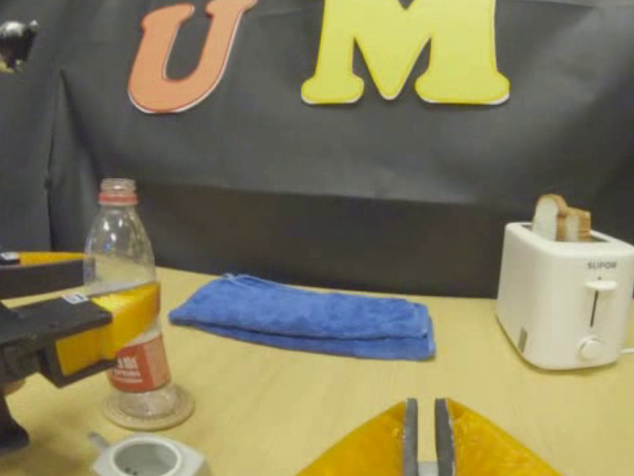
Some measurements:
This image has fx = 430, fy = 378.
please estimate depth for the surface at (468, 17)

Around 54.4 cm

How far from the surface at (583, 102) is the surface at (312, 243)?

Around 49.6 cm

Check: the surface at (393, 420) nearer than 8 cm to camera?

No

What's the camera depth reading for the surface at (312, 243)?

Around 70.5 cm

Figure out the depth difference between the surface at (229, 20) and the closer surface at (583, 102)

Around 26.8 cm

